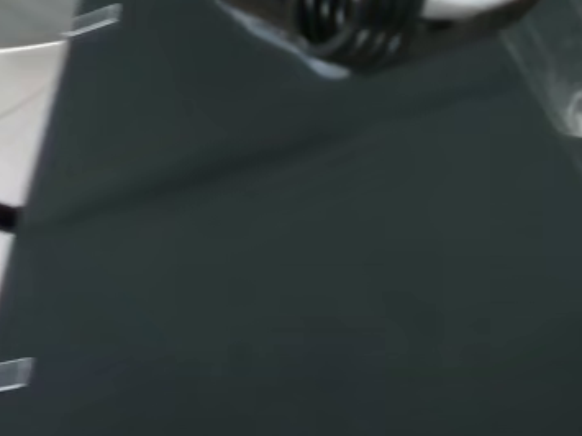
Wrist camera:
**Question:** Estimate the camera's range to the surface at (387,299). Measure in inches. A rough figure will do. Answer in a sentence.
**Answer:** The camera is separated from the surface at (387,299) by 19 in.

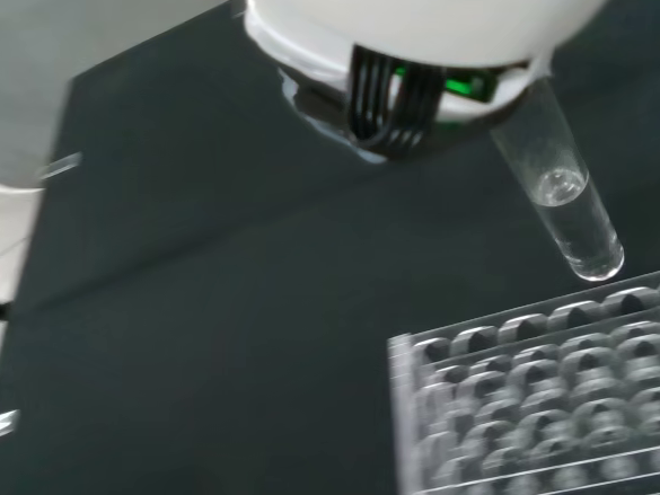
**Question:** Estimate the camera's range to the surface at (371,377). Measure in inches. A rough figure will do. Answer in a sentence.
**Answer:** The camera is separated from the surface at (371,377) by 17 in.

